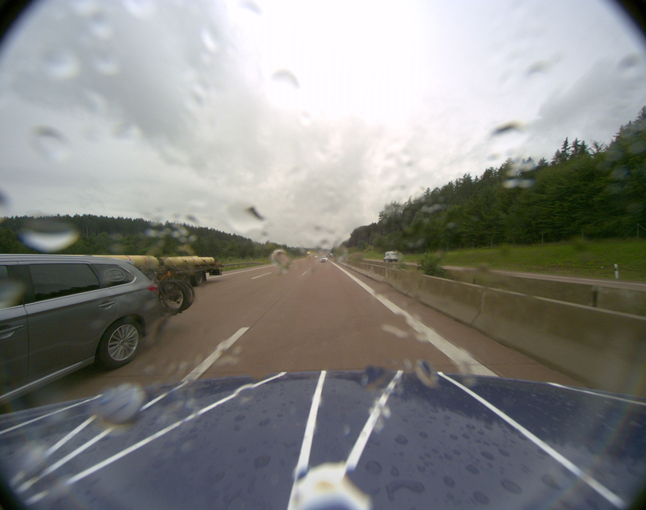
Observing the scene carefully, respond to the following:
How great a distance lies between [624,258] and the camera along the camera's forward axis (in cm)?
2073

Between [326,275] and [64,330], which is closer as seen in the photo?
[64,330]

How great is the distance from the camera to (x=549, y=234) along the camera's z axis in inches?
1434

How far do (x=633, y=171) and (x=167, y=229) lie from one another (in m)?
93.3

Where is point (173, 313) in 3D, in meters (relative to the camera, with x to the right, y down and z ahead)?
(-3.47, 1.29, 5.21)

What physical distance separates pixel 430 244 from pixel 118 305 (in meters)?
78.5

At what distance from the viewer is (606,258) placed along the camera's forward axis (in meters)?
22.1

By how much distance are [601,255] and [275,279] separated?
32.4m

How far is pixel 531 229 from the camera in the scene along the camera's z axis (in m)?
36.8

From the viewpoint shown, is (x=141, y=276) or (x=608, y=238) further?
(x=608, y=238)

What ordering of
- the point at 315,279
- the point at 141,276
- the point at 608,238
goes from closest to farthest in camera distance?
1. the point at 141,276
2. the point at 315,279
3. the point at 608,238

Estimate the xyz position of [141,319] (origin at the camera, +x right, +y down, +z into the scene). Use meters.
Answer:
(-2.95, 1.01, 3.66)

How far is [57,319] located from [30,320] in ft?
0.65

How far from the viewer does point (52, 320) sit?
2.49 meters

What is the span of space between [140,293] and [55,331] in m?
1.32

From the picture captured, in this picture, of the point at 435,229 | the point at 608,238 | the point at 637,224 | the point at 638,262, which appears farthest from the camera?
the point at 435,229

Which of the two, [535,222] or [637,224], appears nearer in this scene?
[637,224]

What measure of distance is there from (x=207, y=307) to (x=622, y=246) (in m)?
36.7

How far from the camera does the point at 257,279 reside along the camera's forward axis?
55.3 feet

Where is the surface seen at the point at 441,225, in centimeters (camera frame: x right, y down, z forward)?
(3524, -947, 6817)

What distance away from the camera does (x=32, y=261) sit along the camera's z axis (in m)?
5.73

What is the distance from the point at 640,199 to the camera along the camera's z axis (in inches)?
947

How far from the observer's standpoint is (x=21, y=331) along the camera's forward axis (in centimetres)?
227
